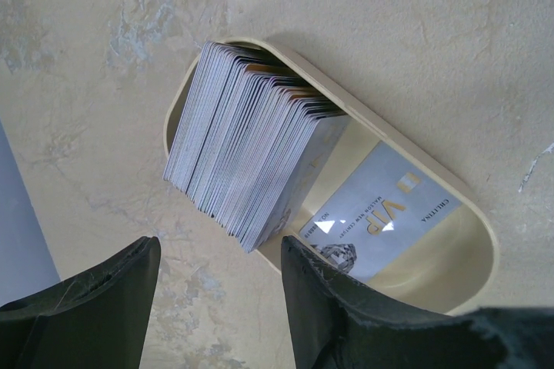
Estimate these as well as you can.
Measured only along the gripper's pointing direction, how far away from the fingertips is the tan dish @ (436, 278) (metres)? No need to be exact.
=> 0.01 m
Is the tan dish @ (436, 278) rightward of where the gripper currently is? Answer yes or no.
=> yes
